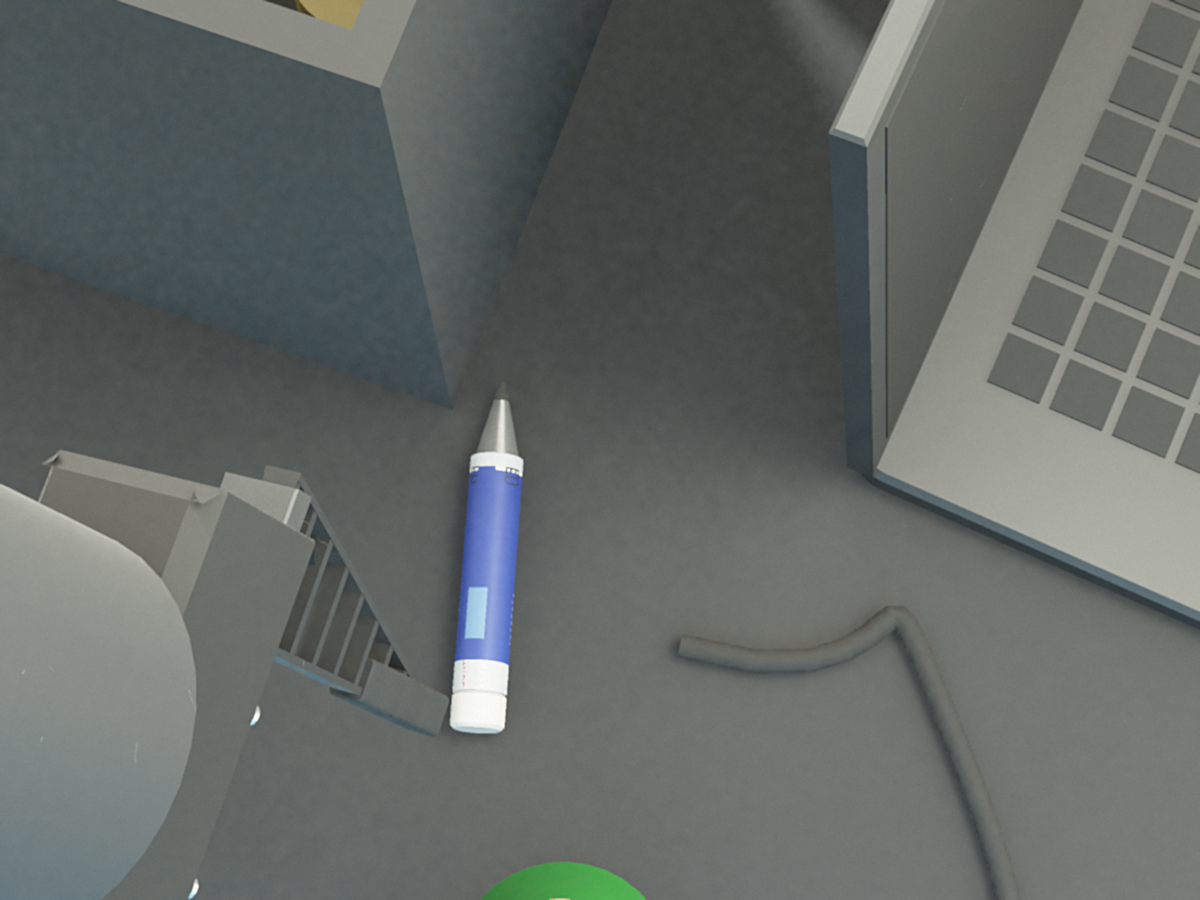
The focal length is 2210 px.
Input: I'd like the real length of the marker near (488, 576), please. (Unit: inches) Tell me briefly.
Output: The true length of the marker near (488, 576), not its pixel size, is 4.0 in.
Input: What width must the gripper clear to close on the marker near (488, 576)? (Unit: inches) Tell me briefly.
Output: The width of the marker near (488, 576) is 0.6 in.
